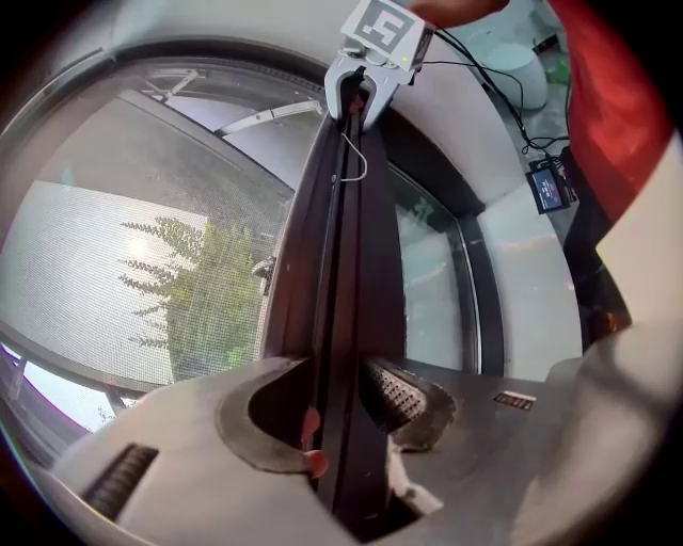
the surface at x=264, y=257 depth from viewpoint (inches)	18
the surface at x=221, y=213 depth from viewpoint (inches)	15
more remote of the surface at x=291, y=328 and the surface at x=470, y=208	surface at x=470, y=208
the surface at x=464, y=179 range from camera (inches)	18
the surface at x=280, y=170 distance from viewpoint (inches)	19
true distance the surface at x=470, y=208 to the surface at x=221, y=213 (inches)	35
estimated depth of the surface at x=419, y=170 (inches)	17
